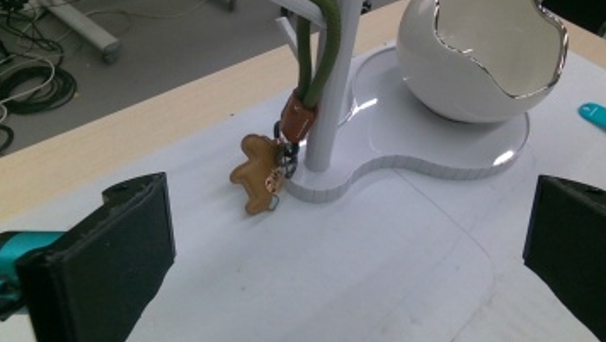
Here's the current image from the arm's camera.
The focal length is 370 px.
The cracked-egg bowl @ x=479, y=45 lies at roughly 34.0 centimetres from the camera.
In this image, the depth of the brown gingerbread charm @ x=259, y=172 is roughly 26.5 centimetres.
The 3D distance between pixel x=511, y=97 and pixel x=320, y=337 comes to 21.3 centimetres.
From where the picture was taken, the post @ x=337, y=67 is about 20.7 centimetres away.
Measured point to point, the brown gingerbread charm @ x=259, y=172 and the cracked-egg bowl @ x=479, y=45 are 24.2 centimetres apart.
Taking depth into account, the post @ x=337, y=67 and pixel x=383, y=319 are 15.6 centimetres apart.
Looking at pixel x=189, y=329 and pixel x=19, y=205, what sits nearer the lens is pixel x=189, y=329.
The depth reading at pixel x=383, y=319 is 23.0 centimetres.
